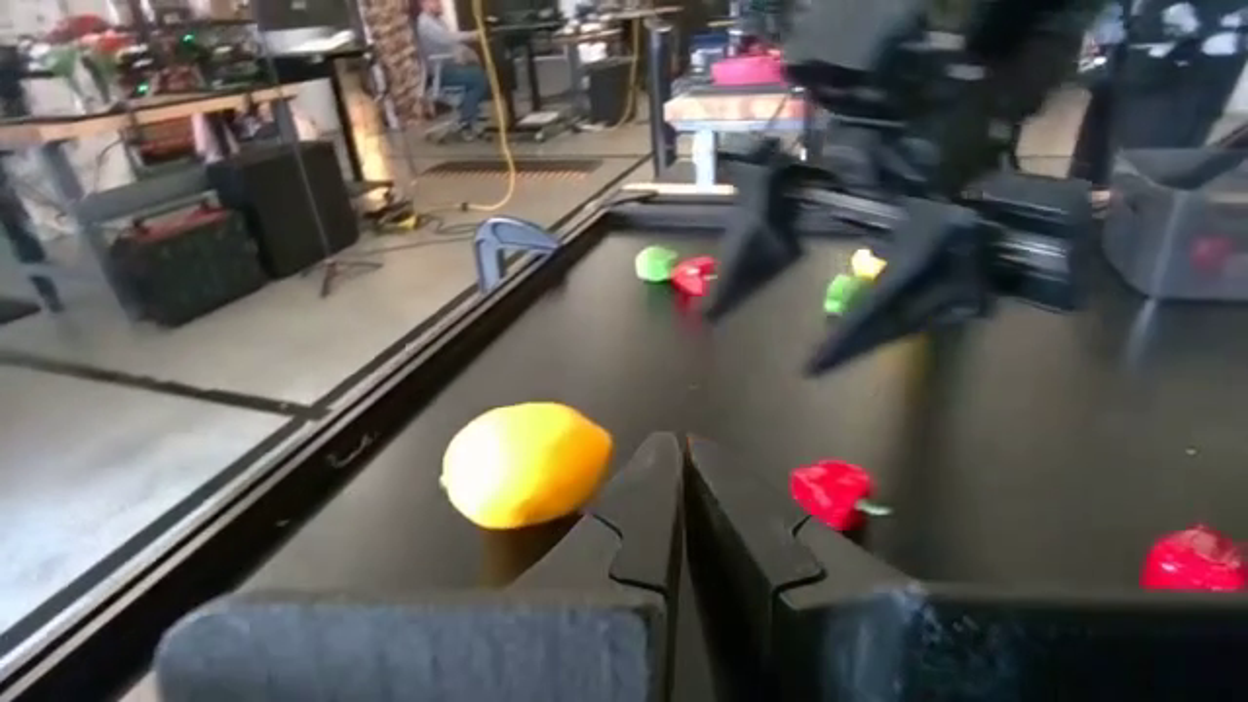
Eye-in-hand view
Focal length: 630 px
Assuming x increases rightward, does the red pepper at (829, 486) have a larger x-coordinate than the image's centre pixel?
yes
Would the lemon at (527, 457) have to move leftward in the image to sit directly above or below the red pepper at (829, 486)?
no
